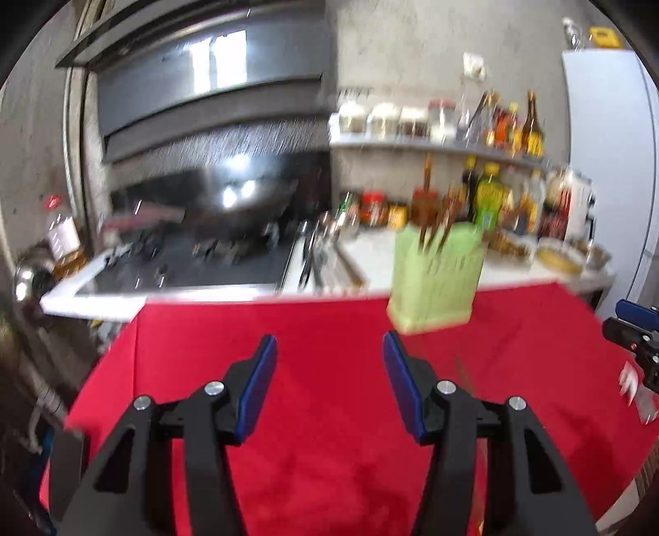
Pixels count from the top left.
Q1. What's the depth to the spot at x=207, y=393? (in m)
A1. 0.070

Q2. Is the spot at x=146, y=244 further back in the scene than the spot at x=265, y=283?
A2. yes

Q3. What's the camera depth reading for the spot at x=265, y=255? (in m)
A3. 0.626

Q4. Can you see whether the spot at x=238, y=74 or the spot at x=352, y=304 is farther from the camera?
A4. spot at x=238, y=74

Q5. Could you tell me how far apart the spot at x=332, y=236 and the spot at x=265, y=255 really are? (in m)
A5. 0.192

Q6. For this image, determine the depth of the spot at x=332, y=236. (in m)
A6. 0.697

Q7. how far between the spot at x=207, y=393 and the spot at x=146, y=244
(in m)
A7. 0.864

